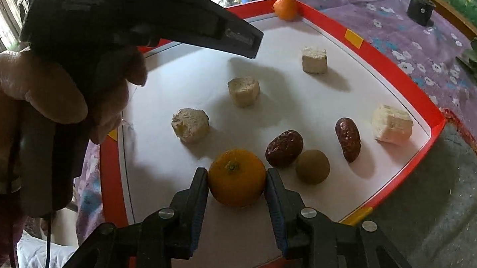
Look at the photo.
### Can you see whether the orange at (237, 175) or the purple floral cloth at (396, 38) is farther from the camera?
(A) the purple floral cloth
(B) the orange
A

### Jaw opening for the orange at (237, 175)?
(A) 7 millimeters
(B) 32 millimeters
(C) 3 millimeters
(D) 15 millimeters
B

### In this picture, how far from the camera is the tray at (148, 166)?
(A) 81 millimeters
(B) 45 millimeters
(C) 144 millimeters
C

